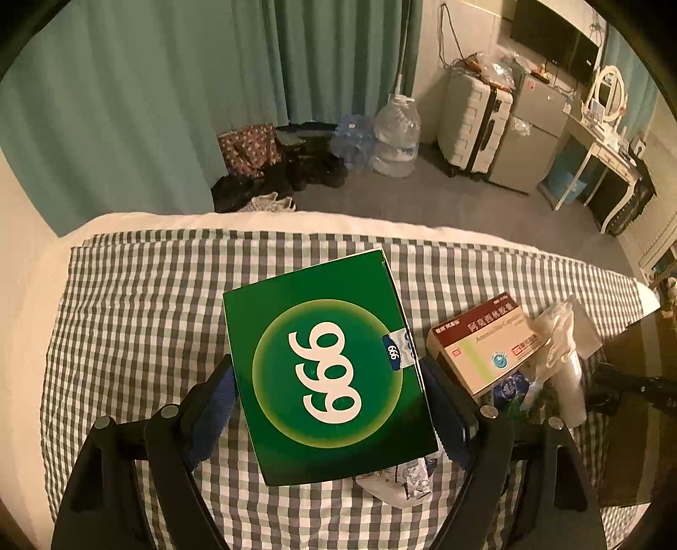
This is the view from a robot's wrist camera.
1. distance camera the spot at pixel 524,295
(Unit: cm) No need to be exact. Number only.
27
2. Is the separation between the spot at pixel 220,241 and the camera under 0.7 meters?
yes
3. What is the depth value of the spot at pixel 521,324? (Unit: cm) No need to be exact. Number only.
20
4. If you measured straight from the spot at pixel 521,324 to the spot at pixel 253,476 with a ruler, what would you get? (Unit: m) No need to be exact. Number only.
0.30
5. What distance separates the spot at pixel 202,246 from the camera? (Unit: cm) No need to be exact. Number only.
30
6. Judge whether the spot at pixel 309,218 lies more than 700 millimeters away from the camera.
no
